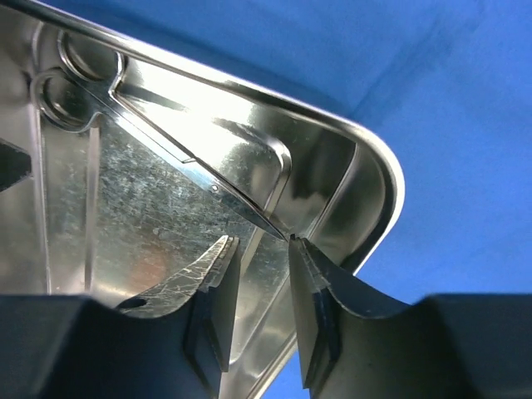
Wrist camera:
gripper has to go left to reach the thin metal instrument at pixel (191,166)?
yes
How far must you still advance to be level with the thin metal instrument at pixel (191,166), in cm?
3.3 centimeters
